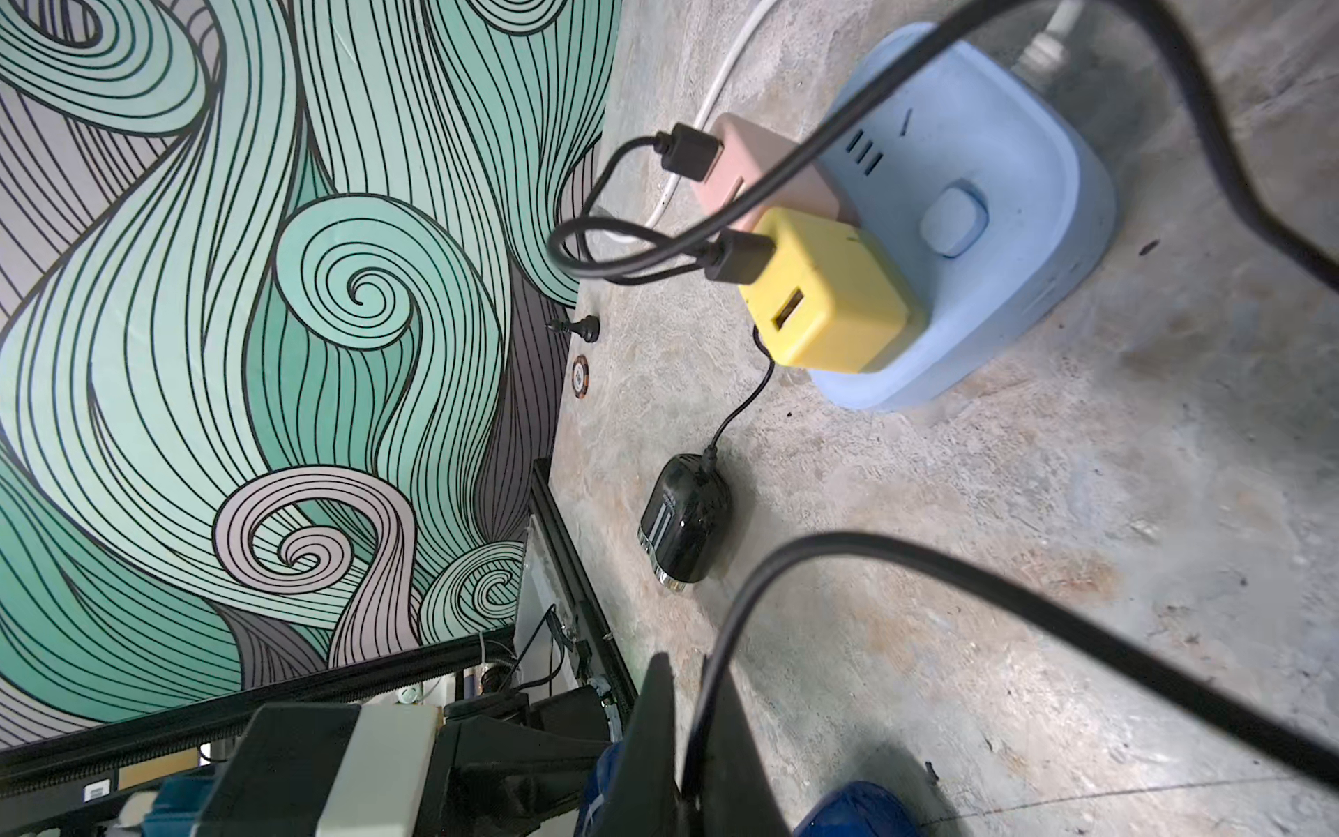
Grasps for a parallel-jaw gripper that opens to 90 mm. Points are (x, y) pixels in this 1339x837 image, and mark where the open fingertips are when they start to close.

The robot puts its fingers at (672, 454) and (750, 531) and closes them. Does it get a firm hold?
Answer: Yes

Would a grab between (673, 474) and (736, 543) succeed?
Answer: Yes

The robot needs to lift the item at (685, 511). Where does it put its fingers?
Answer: [[679, 444], [744, 536]]

